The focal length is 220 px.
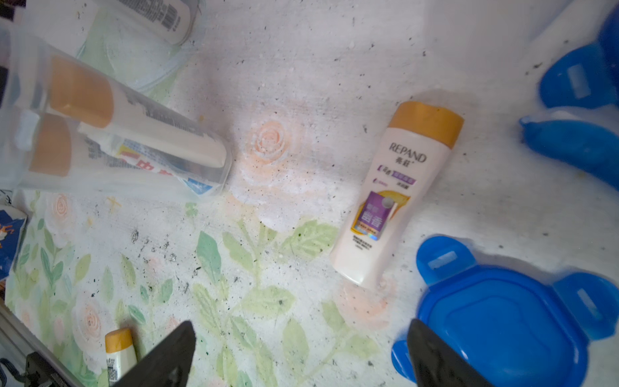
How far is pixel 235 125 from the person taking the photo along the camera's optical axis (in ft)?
0.73

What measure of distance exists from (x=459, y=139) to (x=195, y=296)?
28.0 centimetres

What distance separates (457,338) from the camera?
0.15 meters

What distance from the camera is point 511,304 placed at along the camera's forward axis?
0.469 ft

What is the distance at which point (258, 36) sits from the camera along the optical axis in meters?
0.21

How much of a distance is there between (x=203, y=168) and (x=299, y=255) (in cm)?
11.4

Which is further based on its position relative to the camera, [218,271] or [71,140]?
[218,271]

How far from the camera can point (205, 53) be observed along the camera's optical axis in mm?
237

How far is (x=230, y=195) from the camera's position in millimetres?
224

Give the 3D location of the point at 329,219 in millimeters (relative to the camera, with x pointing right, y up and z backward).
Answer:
(16, -21, -189)

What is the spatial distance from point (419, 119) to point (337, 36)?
0.326 ft

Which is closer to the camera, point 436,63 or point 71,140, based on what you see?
point 71,140

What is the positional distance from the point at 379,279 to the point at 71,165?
8.37 inches

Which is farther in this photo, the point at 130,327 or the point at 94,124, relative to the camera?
the point at 130,327

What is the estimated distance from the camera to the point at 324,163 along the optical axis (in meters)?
0.19

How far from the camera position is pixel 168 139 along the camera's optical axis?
0.551 ft

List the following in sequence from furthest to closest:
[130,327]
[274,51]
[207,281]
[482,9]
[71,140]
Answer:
[130,327]
[207,281]
[274,51]
[482,9]
[71,140]

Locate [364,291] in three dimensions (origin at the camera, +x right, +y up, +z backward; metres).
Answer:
(0.043, -0.074, -0.178)

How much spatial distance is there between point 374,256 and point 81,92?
7.86 inches

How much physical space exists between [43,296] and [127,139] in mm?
438

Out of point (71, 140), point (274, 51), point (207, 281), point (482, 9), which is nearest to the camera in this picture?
point (71, 140)

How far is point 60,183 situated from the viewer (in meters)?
0.14

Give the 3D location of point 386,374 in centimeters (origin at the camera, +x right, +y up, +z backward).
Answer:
(5.9, -13.1, -17.2)
